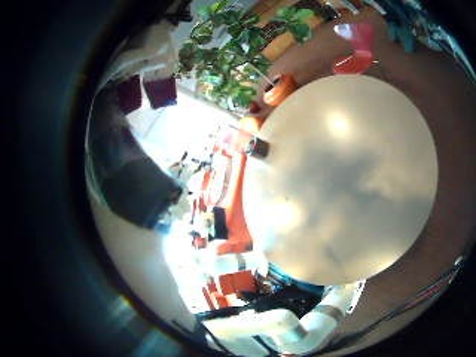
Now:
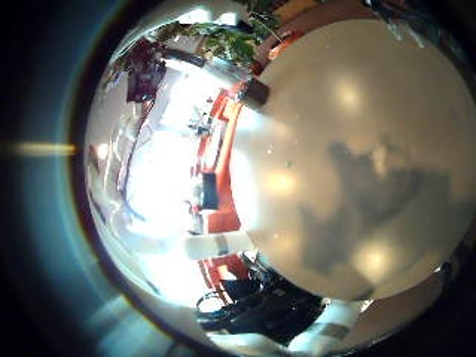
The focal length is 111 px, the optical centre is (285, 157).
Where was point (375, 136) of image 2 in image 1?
[332, 182]
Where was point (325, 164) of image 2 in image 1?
[307, 199]
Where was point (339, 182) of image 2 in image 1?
[316, 209]
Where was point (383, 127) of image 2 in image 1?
[336, 177]
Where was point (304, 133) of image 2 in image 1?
[295, 181]
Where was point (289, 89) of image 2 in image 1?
[284, 148]
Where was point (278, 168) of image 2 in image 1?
[282, 203]
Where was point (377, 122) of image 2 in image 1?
[333, 174]
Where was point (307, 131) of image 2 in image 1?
[297, 180]
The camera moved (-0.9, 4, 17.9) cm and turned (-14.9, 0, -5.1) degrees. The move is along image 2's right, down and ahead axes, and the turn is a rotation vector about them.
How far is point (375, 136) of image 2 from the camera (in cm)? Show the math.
Same point in image 1: (332, 182)
Lens distortion: too large to triangulate
Estimated depth ≈ 15.0 cm
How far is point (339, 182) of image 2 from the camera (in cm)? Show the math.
Same point in image 1: (316, 209)
Lens distortion: small
Corrected for the turn = (316, 209) rotated by (14.9, 0, 5.1) degrees = (310, 179)
Disparity in x = 310 - 339 = -29 px
Pixels from centre = 310 - 285 = 25 px
Depth = (focal length · move right - pixels from centre · move ahead) / disparity = (111 · (-0.9) - 25 · 17.9) / (-29) = (-99.9 - 447.5) / (-29) = -547.4 / (-29) = 18.9 cm
